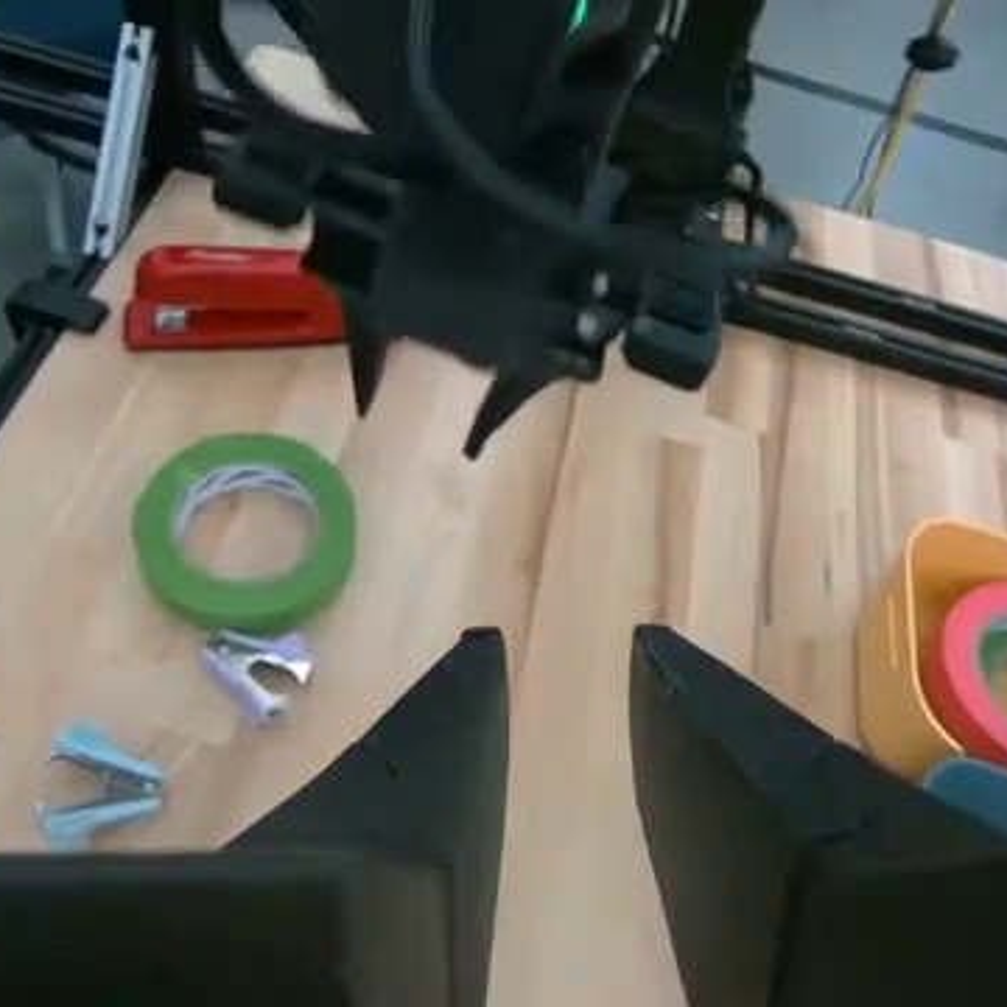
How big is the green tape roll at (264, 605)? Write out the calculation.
Real size: about 11.9 cm
Edge pixels: (132, 534), (353, 534)
Size in pixels = 353 - 132 = 221 px
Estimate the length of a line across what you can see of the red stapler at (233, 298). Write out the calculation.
Real size: about 6.4 cm
Edge pixels: (233, 247), (233, 348)
Size in pixels = 348 - 247 = 101 px
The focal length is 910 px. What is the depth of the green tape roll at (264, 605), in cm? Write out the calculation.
Depth = focal length * real size / size in pixels = 910 * 11.9 / 221 = 49.0 cm
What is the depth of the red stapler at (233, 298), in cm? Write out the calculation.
Depth = focal length * real size / size in pixels = 910 * 6.4 / 101 = 57.7 cm
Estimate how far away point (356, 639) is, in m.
0.51
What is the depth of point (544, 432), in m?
0.61
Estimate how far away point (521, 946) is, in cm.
43.5
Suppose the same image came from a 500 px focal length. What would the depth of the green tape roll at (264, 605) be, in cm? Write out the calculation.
Depth = focal length * real size / size in pixels = 500 * 11.9 / 221 = 26.9 cm
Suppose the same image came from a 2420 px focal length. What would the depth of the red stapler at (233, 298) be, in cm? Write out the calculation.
Depth = focal length * real size / size in pixels = 2420 * 6.4 / 101 = 153.3 cm
